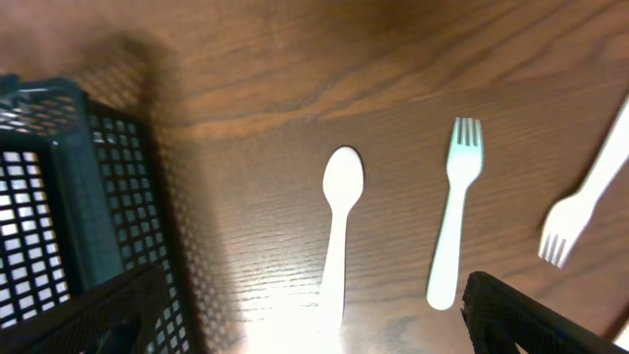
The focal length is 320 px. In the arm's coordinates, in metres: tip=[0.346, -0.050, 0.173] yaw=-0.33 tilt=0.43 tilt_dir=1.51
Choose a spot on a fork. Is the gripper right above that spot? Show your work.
Fork: at (464, 165)
Spot straight below the gripper: (338, 212)
Offset right in the image: about 0.100 m
Offset up in the image: about 0.042 m
Image right, in the arm's axes = (cos(yaw), sin(yaw)) = (cos(-0.33), sin(-0.33)) = (0.946, -0.324)
Image up, in the arm's axes = (-sin(yaw), cos(yaw)) = (0.324, 0.946)
Move = offset right * image right + offset up * image up = 0.100 * (0.946, -0.324) + 0.042 * (0.324, 0.946) = (0.108, 0.007) m
Goal = tip + move = (0.346, -0.050) + (0.108, 0.007) = (0.454, -0.043) m
Distance to move = sqrt(0.108^2 + 0.007^2) = 0.108 m
Lined up (within 0.02 m)? 0.108 >= 0.02, so no
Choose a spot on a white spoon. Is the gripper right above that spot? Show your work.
White spoon: at (344, 178)
Spot straight below the gripper: (338, 212)
Offset right in the image: about 0.005 m
Offset up in the image: about 0.030 m
Image right, in the arm's axes = (cos(yaw), sin(yaw)) = (cos(-0.33), sin(-0.33)) = (0.946, -0.324)
Image up, in the arm's axes = (-sin(yaw), cos(yaw)) = (0.324, 0.946)
Move = offset right * image right + offset up * image up = 0.005 * (0.946, -0.324) + 0.030 * (0.324, 0.946) = (0.014, 0.027) m
Goal = tip + move = (0.346, -0.050) + (0.014, 0.027) = (0.360, -0.023) m
Distance to move = sqrt(0.014^2 + 0.027^2) = 0.030 m
Lined up (within 0.02 m)? 0.030 >= 0.02, so no
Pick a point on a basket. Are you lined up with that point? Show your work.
Basket: at (84, 220)
Spot straight below the gripper: (338, 212)
Offset right in the image: about -0.246 m
Offset up in the image: about -0.013 m
Image right, in the arm's axes = (cos(yaw), sin(yaw)) = (cos(-0.33), sin(-0.33)) = (0.946, -0.324)
Image up, in the arm's axes = (-sin(yaw), cos(yaw)) = (0.324, 0.946)
Move = offset right * image right + offset up * image up = -0.246 * (0.946, -0.324) + (-0.013) * (0.324, 0.946) = (-0.237, 0.067) m
Goal = tip + move = (0.346, -0.050) + (-0.237, 0.067) = (0.109, 0.017) m
Distance to move = sqrt((-0.237)^2 + 0.067^2) = 0.246 m
Lined up (within 0.02 m)? 0.246 >= 0.02, so no
